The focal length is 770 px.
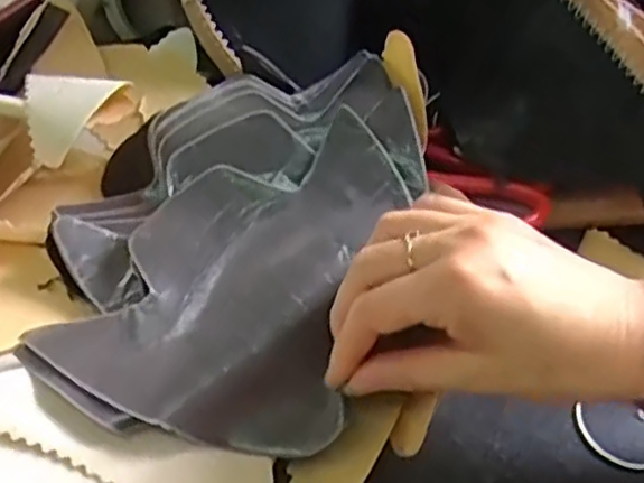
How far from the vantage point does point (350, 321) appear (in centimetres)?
32.1

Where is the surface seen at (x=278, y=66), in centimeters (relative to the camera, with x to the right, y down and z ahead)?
(-2.6, -10.5, 46.6)

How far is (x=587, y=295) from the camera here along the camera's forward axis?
30.0cm

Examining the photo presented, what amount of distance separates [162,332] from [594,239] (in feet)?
0.785

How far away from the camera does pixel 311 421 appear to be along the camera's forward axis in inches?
13.56

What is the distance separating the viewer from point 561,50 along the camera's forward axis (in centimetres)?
42.4

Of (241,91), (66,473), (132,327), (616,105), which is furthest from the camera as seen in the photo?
(241,91)

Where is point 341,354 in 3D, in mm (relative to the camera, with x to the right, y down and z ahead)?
(8, 48, 329)

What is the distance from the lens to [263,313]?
0.359 meters

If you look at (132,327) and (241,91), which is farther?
(241,91)

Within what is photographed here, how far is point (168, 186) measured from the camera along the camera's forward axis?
42.6 cm

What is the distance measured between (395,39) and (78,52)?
20.0cm

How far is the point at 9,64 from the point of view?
47.1cm

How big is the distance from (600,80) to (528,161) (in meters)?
0.058

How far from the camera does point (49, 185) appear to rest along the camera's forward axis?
18.37 inches

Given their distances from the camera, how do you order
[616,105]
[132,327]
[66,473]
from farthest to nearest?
[616,105], [132,327], [66,473]

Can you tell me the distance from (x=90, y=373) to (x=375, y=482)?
134mm

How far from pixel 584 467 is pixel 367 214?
156mm

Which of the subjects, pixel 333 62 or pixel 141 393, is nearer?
pixel 141 393

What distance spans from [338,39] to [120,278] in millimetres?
209

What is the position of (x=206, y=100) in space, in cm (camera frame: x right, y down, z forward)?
(-6.8, -8.4, 46.3)

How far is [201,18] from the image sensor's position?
0.475 metres
